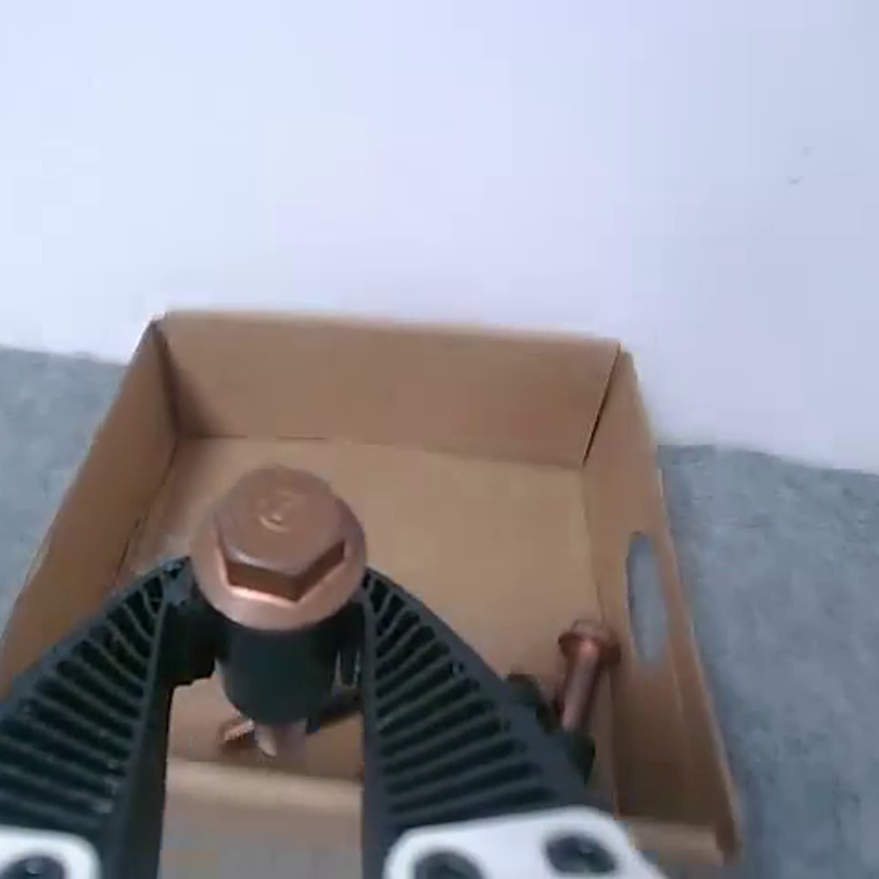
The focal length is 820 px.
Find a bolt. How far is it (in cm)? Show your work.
Location: (588, 645)
Opposite edges: (584, 728), (591, 619)
Span in pixels = sqrt((591 - 584)^2 + (728 - 619)^2) = 109 px
Real span: about 4.0 cm
Distance from the camera = focal length * real span / span in pixels = 820 * 4.0 / 109 = 30.1 cm
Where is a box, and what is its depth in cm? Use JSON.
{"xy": [491, 456], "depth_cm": 38.1}
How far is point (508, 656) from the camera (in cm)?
30.8
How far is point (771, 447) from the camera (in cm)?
39.2
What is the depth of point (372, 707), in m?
0.099
